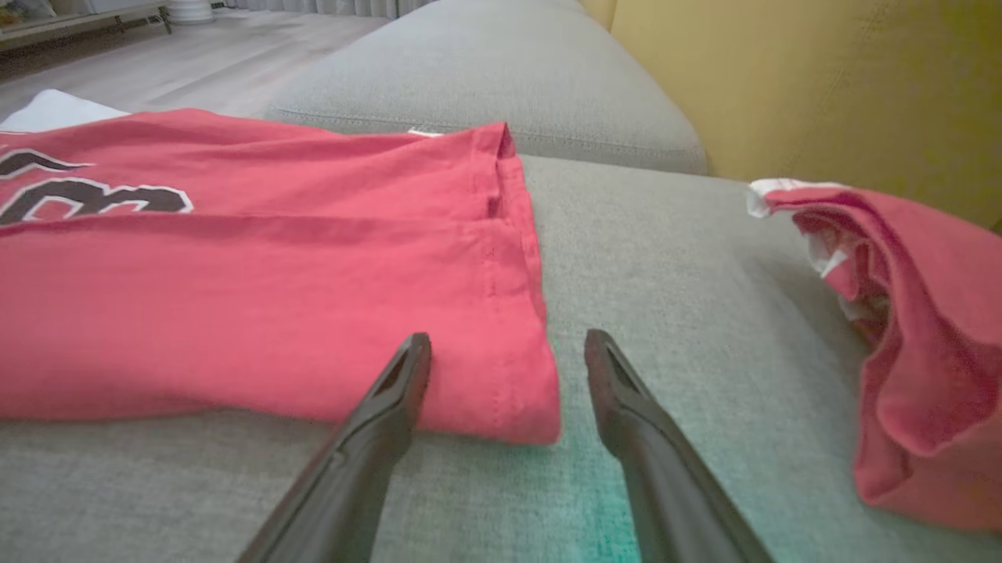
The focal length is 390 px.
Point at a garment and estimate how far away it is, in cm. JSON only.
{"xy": [906, 260], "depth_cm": 9.9}
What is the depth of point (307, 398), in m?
0.102
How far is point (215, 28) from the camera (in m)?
2.237
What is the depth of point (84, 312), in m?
0.113
